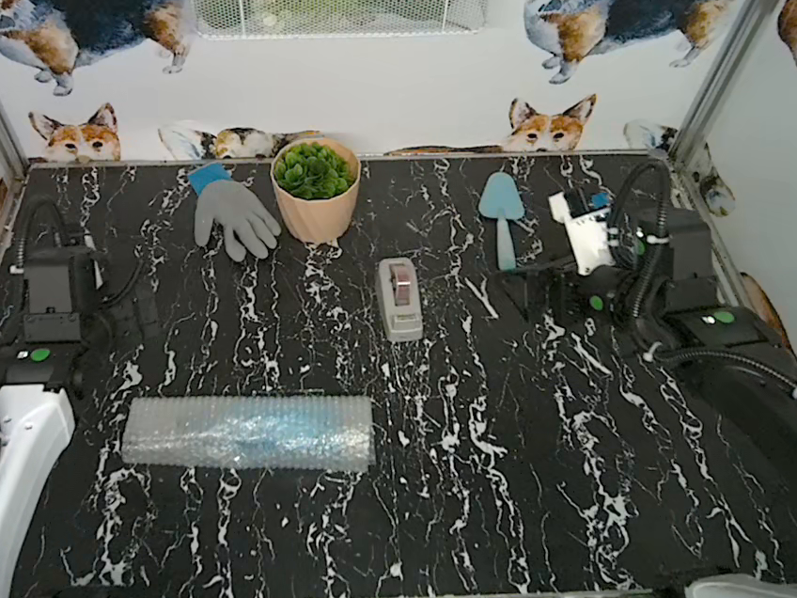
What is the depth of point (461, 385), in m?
0.967
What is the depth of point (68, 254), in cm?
63.5
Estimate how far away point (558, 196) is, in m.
0.754
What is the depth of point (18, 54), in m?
1.105
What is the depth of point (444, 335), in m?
1.019
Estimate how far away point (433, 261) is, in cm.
110.6
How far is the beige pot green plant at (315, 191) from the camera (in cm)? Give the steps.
Real size ≈ 12.4 cm
Edges: (273, 191), (357, 191)
Size in the image = 357 − 273 = 84 px
Focal length ≈ 700 px
Depth = focal length × real size / size in the image = 700 × 12.4 / 84 = 103.3 cm
